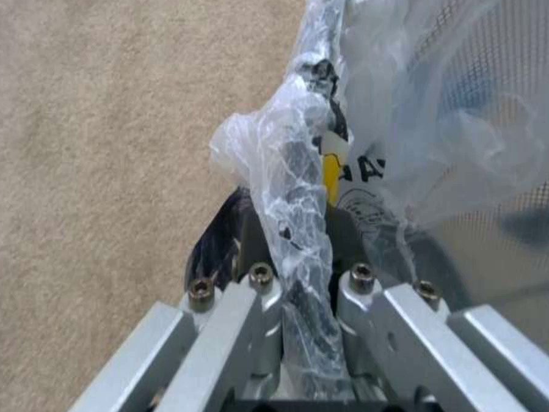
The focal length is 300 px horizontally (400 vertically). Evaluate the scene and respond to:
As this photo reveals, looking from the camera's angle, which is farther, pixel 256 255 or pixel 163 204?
pixel 163 204

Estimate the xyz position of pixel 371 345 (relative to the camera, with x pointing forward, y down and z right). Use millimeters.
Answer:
(95, 33, 31)

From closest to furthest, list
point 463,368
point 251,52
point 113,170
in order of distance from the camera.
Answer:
point 463,368, point 113,170, point 251,52

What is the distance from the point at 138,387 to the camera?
65 mm

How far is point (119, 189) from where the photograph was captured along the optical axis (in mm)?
343

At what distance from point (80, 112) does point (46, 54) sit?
0.108m

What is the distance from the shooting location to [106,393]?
62 mm

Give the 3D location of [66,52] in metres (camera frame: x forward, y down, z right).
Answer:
(0.409, -0.164, -0.298)

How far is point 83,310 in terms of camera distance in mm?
301

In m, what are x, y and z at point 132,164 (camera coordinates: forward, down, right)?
(0.351, -0.037, -0.173)

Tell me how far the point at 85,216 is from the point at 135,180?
2.51 inches

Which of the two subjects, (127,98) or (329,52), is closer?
(329,52)

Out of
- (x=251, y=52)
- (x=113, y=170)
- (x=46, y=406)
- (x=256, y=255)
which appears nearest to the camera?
(x=256, y=255)

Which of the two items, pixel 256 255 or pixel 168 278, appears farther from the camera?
pixel 168 278

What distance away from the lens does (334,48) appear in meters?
0.130

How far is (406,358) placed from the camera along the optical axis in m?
0.079

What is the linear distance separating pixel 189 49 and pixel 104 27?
0.448ft

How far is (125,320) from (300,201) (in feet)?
0.865

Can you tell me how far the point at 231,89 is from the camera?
0.380 metres

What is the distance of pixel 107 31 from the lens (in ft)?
1.372

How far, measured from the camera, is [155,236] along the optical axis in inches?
12.74

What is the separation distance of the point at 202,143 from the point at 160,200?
7.1 centimetres

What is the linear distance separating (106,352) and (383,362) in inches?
11.56
